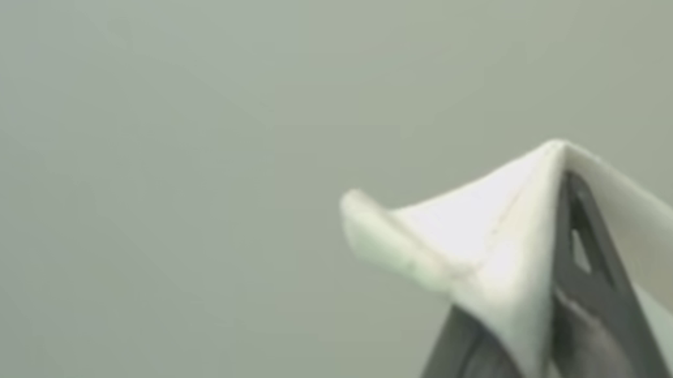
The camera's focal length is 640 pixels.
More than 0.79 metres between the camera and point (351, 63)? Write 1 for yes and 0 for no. 0
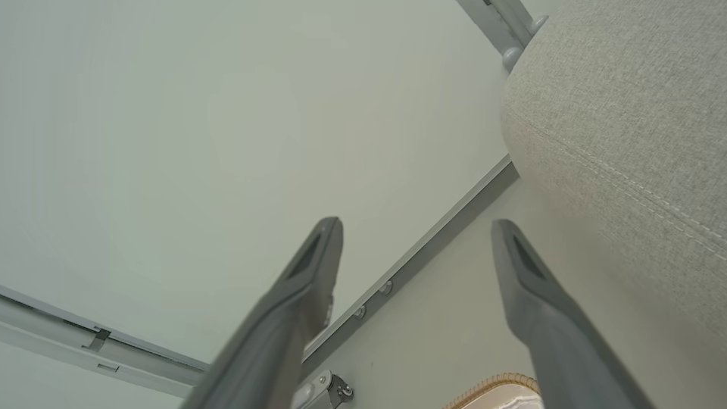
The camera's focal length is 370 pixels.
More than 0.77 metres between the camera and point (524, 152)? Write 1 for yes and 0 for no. 0
